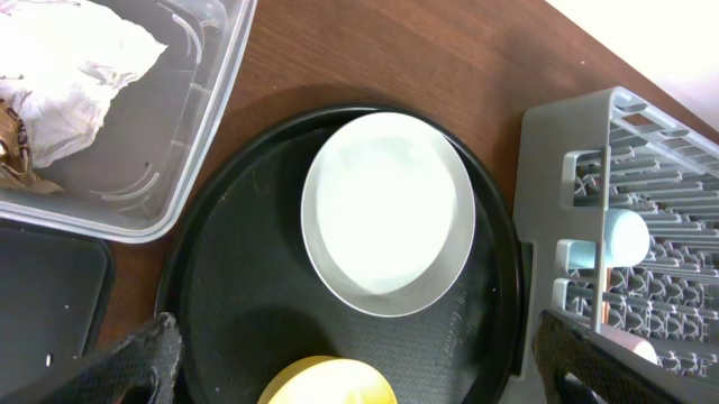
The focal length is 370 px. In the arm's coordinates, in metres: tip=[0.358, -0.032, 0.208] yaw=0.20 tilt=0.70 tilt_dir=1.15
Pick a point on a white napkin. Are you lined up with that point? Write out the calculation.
White napkin: pixel (67, 67)
Going straight down, the gripper lands at: (237, 266)
Offset right in the picture: about -0.110 m
Offset up in the picture: about 0.125 m
Picture right, in the arm's axes = (cos(yaw), sin(yaw)) = (cos(0.20), sin(0.20)) = (0.980, 0.199)
Picture up, in the arm's axes = (-sin(yaw), cos(yaw)) = (-0.199, 0.980)
Move = offset right * picture right + offset up * picture up = -0.110 * (0.980, 0.199) + 0.125 * (-0.199, 0.980) = (-0.133, 0.101) m
New position = tip + move = (0.358, -0.032) + (-0.133, 0.101) = (0.225, 0.069) m
Length of the move = sqrt((-0.133)^2 + 0.101^2) = 0.167 m
Lined up (within 0.02 m)? 0.167 >= 0.02, so no
